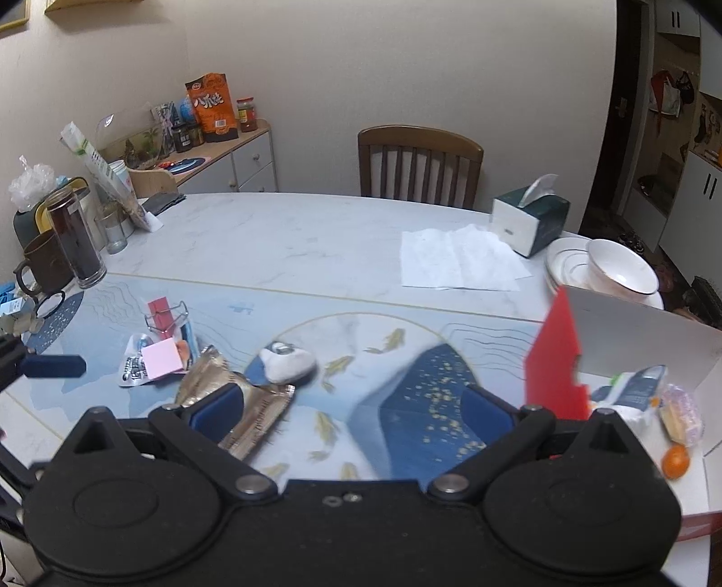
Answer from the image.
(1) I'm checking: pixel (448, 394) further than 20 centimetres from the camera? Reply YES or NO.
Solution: YES
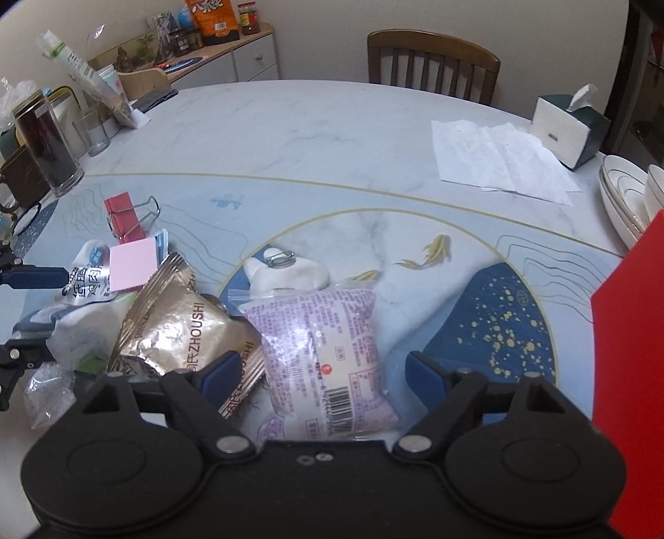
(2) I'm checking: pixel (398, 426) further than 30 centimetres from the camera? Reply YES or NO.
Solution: NO
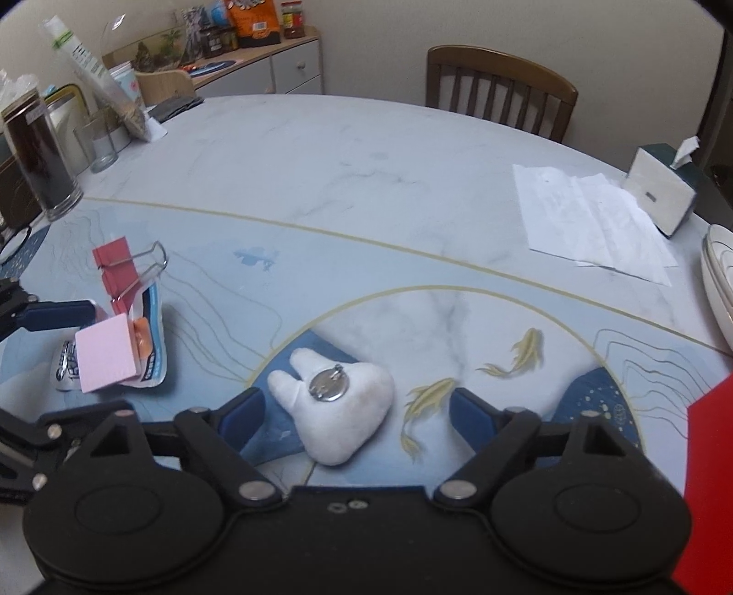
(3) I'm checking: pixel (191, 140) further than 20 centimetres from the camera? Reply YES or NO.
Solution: YES
